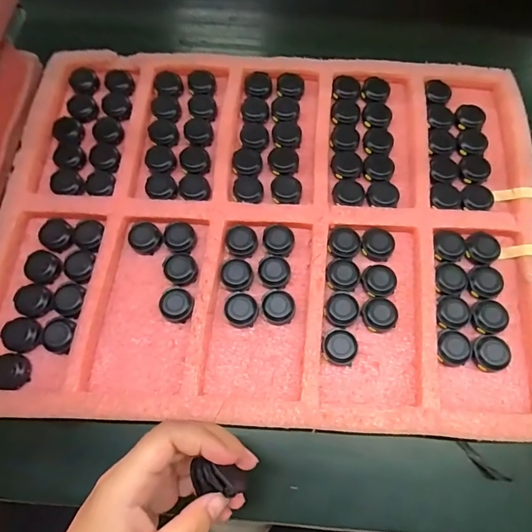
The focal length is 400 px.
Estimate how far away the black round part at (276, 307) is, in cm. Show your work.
Edge pixels: (278, 290), (278, 325)
Real span: about 3.1 cm
Apparent span = 325 - 290 = 35 px
Depth = focal length * real span / apparent span = 400 * 3.1 / 35 = 35.4 cm
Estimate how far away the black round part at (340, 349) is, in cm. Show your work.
Edge pixels: (340, 329), (340, 365)
Real span: about 3.1 cm
Apparent span = 365 - 329 = 36 px
Depth = focal length * real span / apparent span = 400 * 3.1 / 36 = 34.4 cm
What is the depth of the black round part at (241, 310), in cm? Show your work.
Edge pixels: (241, 293), (241, 327)
Real span: about 3.1 cm
Apparent span = 327 - 293 = 34 px
Depth = focal length * real span / apparent span = 400 * 3.1 / 34 = 36.5 cm
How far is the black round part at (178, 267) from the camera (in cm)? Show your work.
Edge pixels: (163, 269), (198, 269)
Real span: about 3.2 cm
Apparent span = 198 - 163 = 35 px
Depth = focal length * real span / apparent span = 400 * 3.2 / 35 = 36.6 cm
